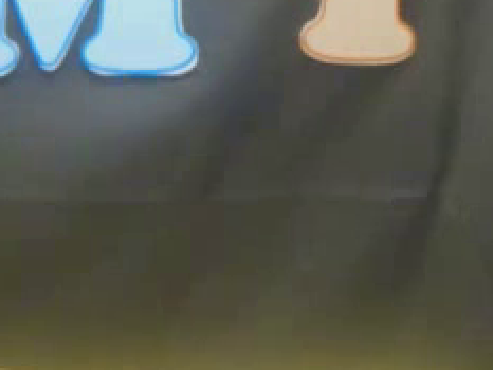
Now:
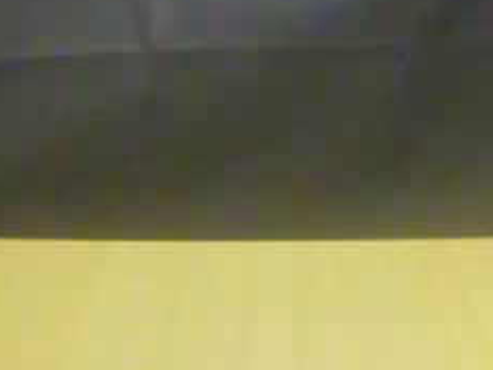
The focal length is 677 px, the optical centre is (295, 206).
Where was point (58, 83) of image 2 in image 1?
out of view
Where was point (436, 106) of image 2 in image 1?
[198, 256]
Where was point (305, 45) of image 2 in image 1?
[79, 195]
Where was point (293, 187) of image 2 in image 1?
[68, 326]
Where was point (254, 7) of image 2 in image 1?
[36, 158]
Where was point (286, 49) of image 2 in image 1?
[62, 199]
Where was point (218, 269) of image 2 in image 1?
out of view
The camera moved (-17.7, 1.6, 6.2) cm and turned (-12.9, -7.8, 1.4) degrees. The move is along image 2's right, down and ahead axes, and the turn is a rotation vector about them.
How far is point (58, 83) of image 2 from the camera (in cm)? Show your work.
In image 1: out of view, so can't triangulate
Estimated depth ≈ 80.3 cm
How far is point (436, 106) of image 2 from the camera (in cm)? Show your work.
In image 1: (198, 256)
Lens distortion: too large to triangulate
Estimated depth ≈ 79.7 cm
